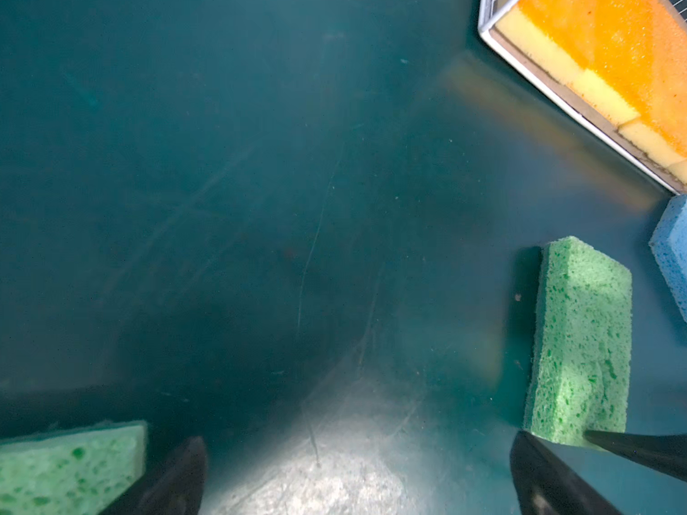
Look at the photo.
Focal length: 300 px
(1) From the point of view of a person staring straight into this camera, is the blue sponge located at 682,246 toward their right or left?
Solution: Left
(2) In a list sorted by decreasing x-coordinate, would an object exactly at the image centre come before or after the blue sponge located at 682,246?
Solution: After
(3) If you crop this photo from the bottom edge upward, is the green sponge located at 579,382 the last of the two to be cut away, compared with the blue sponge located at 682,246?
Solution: No
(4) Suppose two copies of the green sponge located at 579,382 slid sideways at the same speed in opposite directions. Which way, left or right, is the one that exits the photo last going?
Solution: Left
